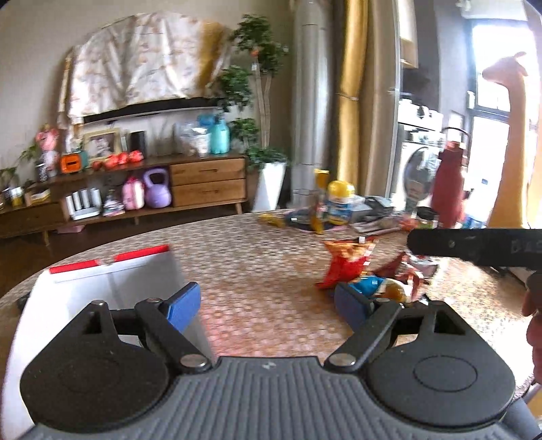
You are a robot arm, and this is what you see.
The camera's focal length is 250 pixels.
Can the camera see the woven tabletop right now?
Answer:
yes
Where in the image do you see the red-orange chip bag, and how far from the camera (in centimeters)?
Answer:
(346,264), 38 centimeters
How much distance lies between the surface at (188,229) and the small blue packet at (369,284), point to point? In centimeters, please. No need to be exact. Leave out the unit.
Answer:
45
